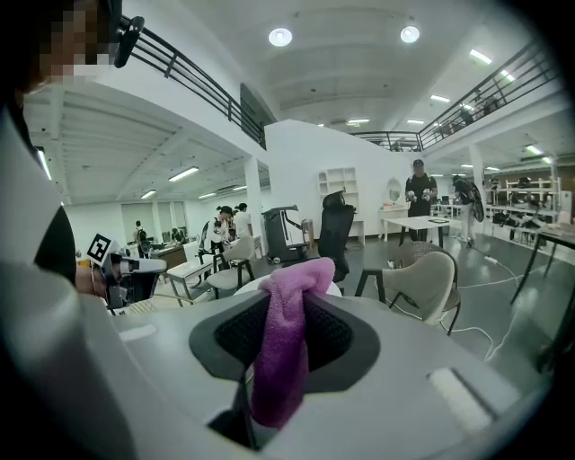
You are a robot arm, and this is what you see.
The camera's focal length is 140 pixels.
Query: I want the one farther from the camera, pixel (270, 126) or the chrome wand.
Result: no chrome wand in view
